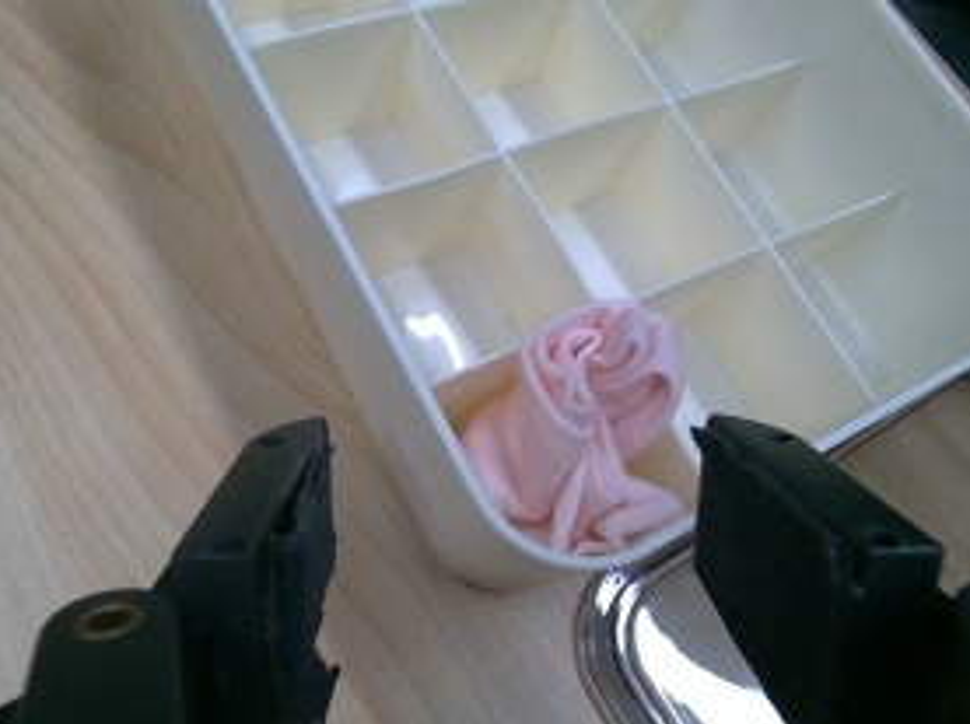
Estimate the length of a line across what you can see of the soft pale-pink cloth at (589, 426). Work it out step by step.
True span ≈ 5.3 cm
Opposite edges: (467, 426), (663, 426)
Span in the image = 663 - 467 = 196 px
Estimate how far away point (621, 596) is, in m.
0.229
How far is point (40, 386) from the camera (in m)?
0.221
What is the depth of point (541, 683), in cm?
21.9
